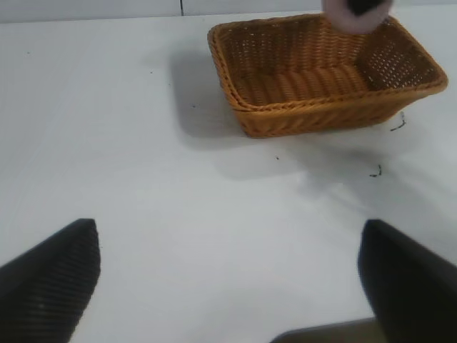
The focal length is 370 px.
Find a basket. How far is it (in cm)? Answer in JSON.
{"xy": [295, 75], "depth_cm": 52.9}
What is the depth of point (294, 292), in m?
0.344
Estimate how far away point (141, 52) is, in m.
0.557
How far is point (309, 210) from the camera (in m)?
0.400
